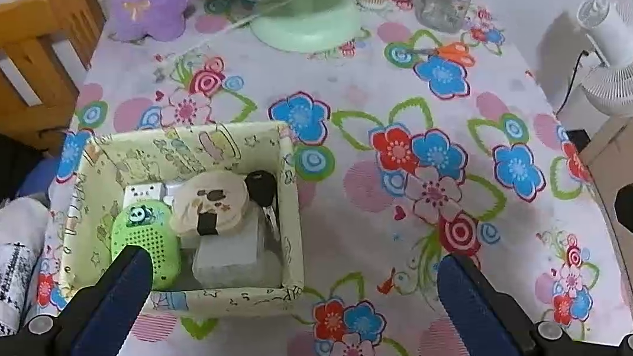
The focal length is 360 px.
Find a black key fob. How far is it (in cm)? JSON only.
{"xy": [261, 188], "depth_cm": 34.7}
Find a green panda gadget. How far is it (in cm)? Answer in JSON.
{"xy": [144, 238], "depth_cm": 31.6}
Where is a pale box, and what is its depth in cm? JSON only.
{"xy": [227, 258], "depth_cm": 27.5}
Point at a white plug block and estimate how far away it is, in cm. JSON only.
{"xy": [144, 193], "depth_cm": 35.7}
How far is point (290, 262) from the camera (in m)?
0.252
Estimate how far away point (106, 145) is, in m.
0.318
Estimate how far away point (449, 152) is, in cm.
41.2
